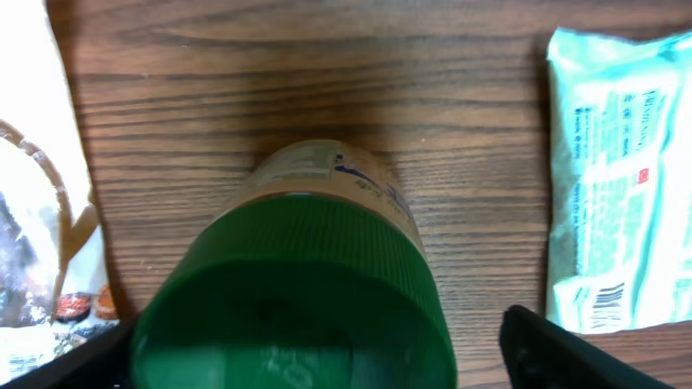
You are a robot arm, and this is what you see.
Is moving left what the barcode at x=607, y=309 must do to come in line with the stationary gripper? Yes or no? yes
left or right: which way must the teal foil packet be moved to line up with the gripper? left
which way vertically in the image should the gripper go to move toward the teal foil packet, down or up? up
